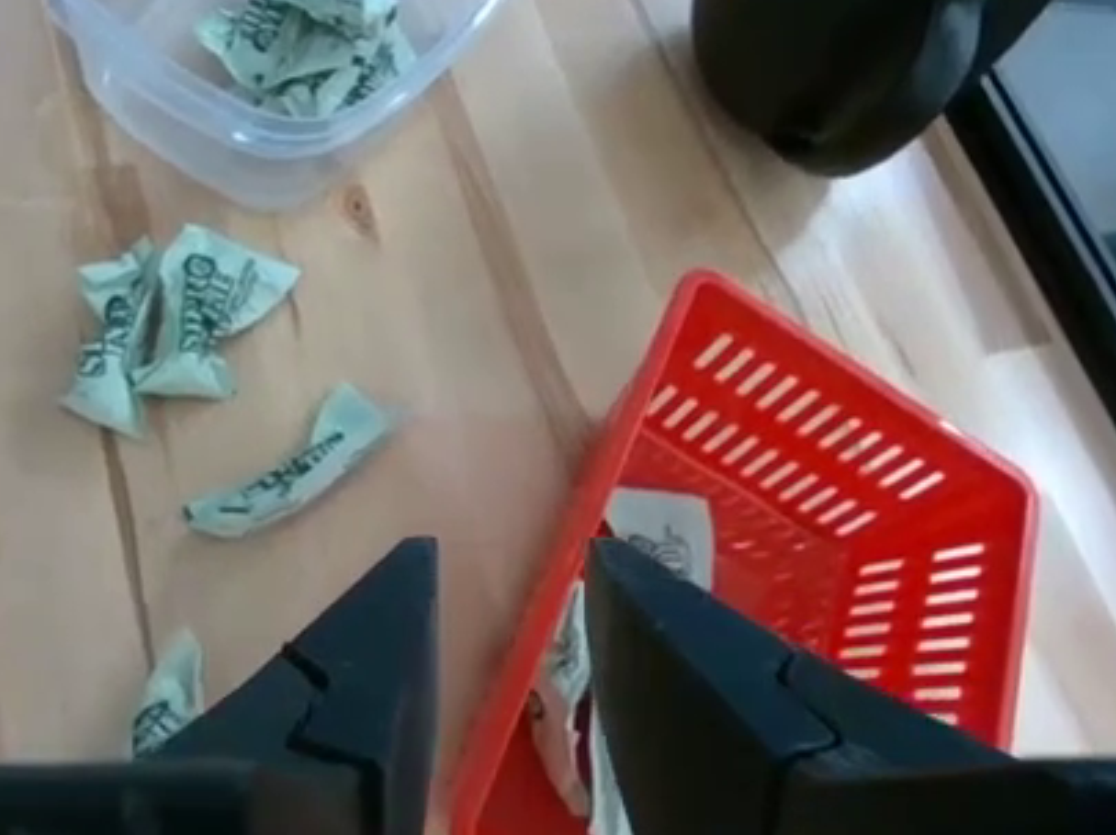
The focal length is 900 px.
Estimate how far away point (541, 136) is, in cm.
30.5
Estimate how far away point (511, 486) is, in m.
0.251
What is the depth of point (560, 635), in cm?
21.9
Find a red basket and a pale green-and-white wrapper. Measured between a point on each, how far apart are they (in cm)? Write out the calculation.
Red basket: at (872, 511), depth ≈ 25.9 cm
Pale green-and-white wrapper: at (241, 508), depth ≈ 21.5 cm
Difference in the image plane ≈ 17.2 cm
Depth difference = 25.9 − 21.5 = 4.4 cm
Total distance = √(difference in the image plane² + depth difference²) = √(17.2² + 4.4²) = 17.8 cm
